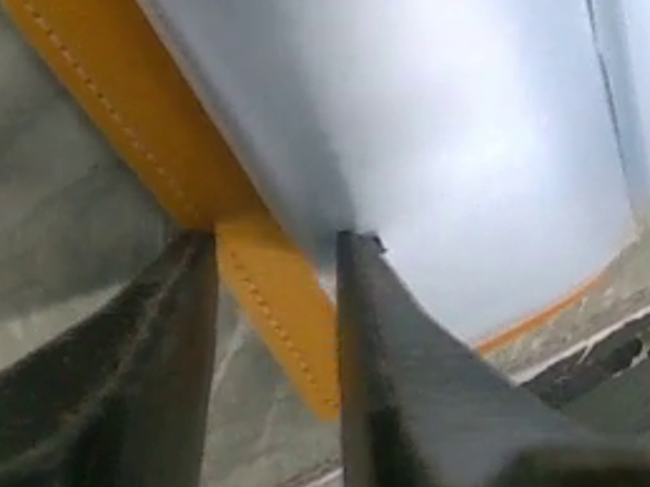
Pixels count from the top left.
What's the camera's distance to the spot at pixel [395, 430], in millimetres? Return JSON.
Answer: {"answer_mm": 79}
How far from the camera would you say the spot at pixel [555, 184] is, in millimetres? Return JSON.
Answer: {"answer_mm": 160}
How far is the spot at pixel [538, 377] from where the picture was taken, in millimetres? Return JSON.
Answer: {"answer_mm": 226}
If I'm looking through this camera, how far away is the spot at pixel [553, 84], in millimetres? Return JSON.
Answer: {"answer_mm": 147}
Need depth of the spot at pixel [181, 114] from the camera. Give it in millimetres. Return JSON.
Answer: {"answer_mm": 130}
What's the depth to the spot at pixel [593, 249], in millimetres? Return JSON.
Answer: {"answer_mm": 174}
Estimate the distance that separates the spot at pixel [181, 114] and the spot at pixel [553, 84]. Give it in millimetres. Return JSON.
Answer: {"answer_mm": 57}
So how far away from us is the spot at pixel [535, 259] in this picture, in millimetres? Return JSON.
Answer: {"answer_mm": 168}
